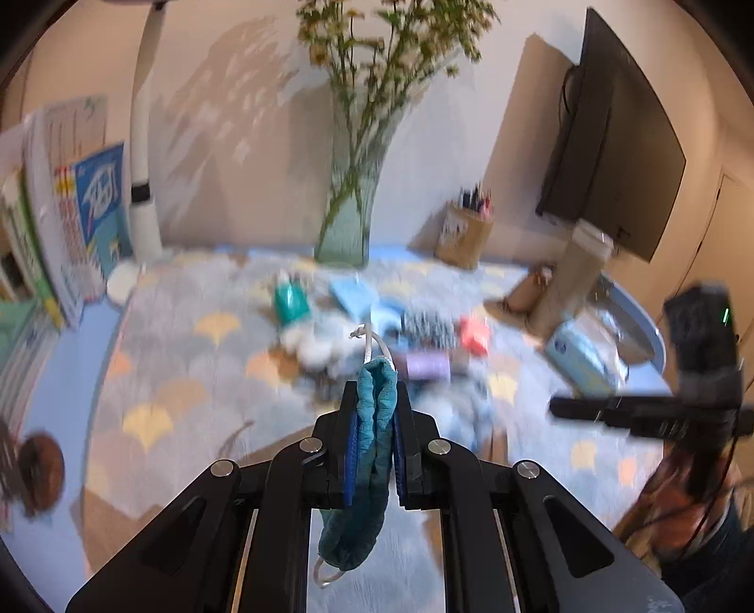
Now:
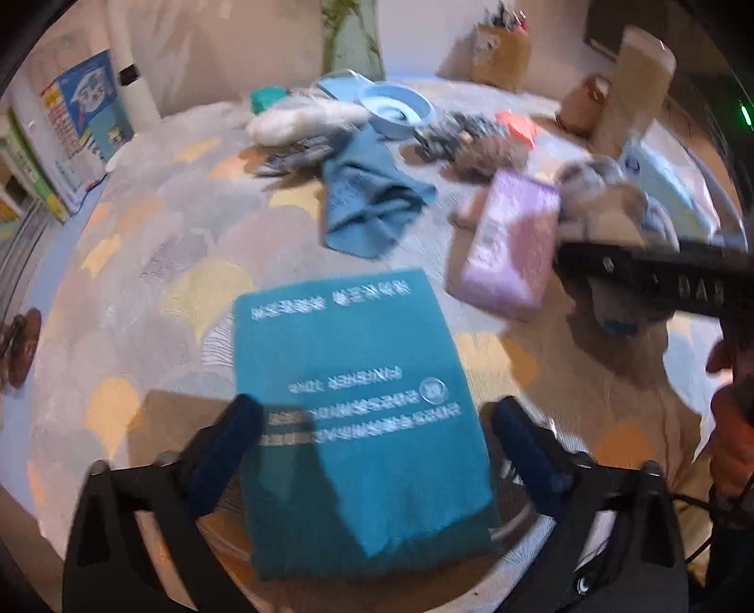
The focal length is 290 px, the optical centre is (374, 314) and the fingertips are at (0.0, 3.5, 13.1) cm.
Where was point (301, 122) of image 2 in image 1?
[336, 357]
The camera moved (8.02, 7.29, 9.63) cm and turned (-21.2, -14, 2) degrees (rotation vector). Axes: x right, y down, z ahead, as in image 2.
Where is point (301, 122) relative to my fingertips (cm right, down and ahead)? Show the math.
Match in image 1: (336, 357)
Lens distortion: too large to triangulate
Depth by eye ≈ 16.3 cm
Right of the camera ≈ -5.0 cm
Down from the camera ≈ -13.2 cm
Offset = (right, down, depth) - fingertips = (-5.0, -13.2, 16.3) - (0.0, 3.5, 13.1) = (-5.0, -16.7, 3.2) cm
Would the fingertips close on that exact spot? no
